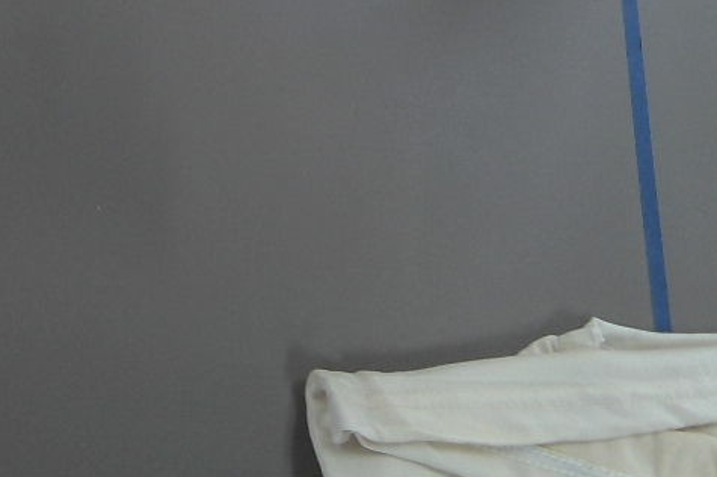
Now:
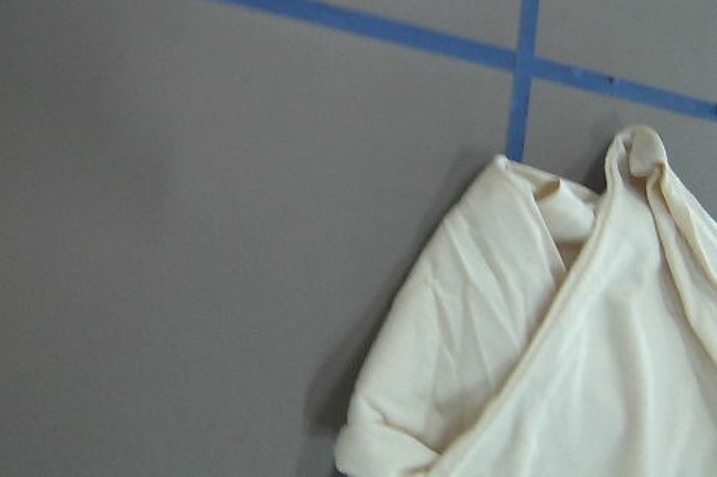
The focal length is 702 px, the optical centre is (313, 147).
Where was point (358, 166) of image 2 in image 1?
out of view
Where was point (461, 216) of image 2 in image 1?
out of view
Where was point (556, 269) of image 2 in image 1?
out of view
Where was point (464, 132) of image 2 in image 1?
out of view
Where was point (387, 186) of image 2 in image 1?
out of view
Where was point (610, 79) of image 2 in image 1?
out of view
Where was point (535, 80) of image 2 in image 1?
out of view
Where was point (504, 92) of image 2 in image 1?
out of view
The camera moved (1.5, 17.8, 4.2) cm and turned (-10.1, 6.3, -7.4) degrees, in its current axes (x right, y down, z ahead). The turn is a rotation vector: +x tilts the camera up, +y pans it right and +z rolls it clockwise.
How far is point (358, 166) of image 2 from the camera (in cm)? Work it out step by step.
Match in image 1: out of view, so can't triangulate
Depth ≈ 27.2 cm
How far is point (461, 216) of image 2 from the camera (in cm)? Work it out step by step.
Match in image 1: out of view, so can't triangulate
Depth ≈ 28.2 cm
